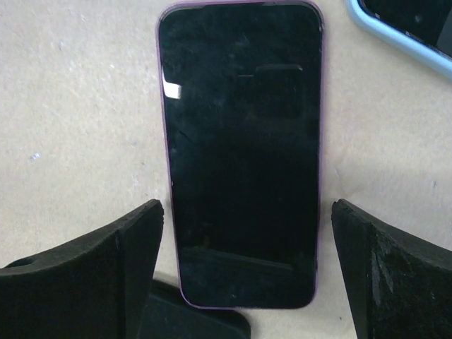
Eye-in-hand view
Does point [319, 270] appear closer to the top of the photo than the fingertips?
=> no
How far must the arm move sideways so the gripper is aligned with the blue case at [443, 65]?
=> right by 8.0cm
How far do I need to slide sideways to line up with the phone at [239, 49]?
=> left by 0.3cm
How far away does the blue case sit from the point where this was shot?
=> 12.4cm
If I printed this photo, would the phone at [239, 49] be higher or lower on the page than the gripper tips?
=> higher
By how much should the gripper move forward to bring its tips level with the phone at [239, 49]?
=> 4.2cm
